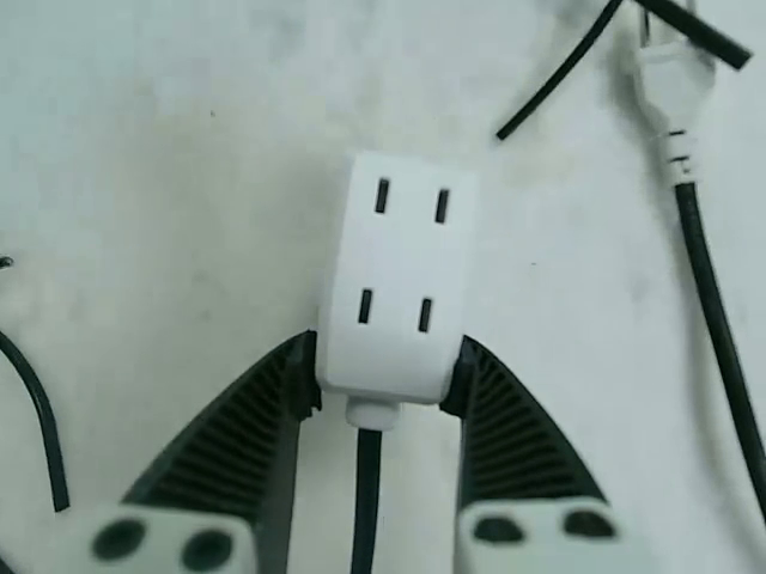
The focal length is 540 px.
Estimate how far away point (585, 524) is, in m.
0.08
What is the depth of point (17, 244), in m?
0.21
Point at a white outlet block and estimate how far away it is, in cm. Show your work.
Location: (400, 280)
Edge pixels: (328, 271), (465, 288)
Apparent size = √((465 - 328)² + (288 - 271)²) = 138 px
Physical size ≈ 3.0 cm
Depth = focal length · physical size / apparent size = 540 · 3.0 / 138 = 11.7 cm
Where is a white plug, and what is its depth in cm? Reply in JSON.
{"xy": [667, 71], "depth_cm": 14.6}
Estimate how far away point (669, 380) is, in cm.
15.2
